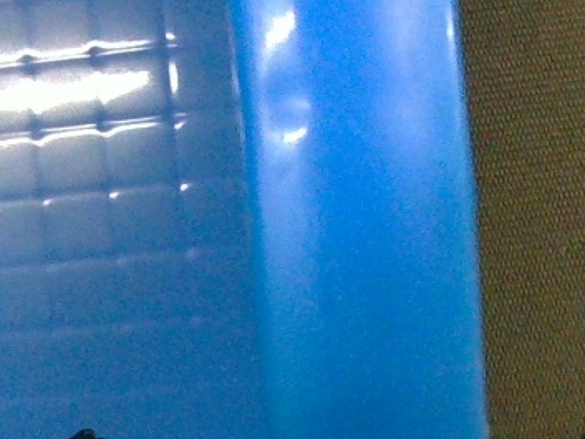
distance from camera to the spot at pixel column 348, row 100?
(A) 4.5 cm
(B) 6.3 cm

(B) 6.3 cm

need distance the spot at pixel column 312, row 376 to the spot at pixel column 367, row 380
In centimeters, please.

0.5 cm

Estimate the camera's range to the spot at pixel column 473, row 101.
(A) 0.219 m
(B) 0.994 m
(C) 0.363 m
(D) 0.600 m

(A) 0.219 m

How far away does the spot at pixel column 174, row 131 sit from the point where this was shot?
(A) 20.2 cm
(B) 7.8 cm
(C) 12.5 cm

(A) 20.2 cm

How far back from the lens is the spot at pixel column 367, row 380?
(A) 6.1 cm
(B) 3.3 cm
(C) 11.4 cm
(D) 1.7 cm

(A) 6.1 cm

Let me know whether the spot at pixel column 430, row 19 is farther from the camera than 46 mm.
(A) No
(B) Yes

(B) Yes

